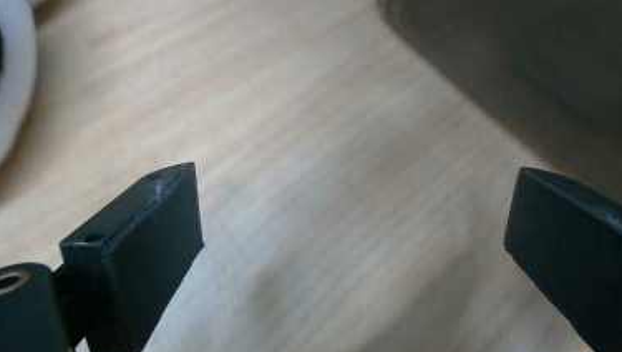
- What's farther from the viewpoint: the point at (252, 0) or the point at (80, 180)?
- The point at (252, 0) is the more distant one.
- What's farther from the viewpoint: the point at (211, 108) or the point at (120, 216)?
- The point at (211, 108) is the more distant one.
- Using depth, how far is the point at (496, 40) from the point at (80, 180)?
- I'd say 0.191 meters.
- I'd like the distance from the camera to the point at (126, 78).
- It's roughly 0.171 meters from the lens.
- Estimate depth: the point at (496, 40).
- Its depth is about 0.164 meters.
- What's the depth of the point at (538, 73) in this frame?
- I'd say 0.153 meters.
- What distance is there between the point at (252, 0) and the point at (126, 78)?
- Straight line: 0.076 meters.
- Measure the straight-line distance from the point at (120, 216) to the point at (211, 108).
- 0.094 meters
